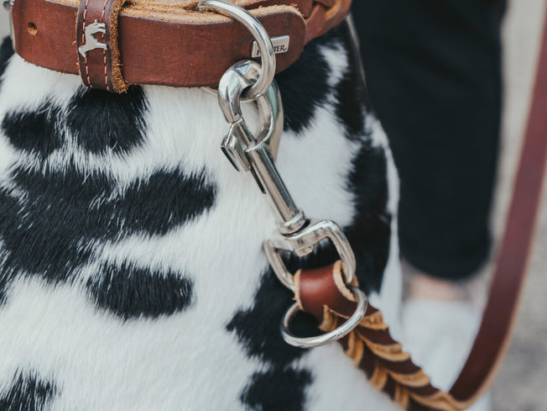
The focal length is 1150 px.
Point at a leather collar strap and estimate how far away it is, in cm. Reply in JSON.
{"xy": [168, 29], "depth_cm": 48.3}
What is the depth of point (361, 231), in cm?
54.1
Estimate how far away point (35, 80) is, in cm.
52.3
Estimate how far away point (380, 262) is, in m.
0.556
